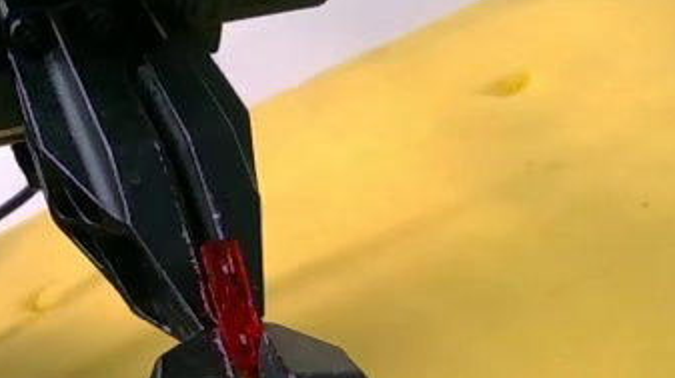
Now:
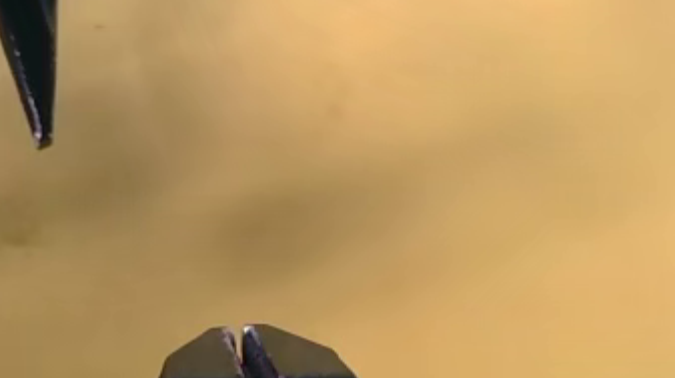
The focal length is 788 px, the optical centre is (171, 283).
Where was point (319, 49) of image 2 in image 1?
out of view
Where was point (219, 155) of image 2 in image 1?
out of view
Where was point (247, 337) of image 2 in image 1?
on the gripper
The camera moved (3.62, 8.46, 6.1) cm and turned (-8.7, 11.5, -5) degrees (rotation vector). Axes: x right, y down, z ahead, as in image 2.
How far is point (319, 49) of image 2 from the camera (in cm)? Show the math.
Match in image 1: out of view, so can't triangulate
Estimated depth ≈ 22.7 cm
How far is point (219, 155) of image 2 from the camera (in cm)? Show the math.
Match in image 1: out of view, so can't triangulate
Estimated depth ≈ 20.8 cm
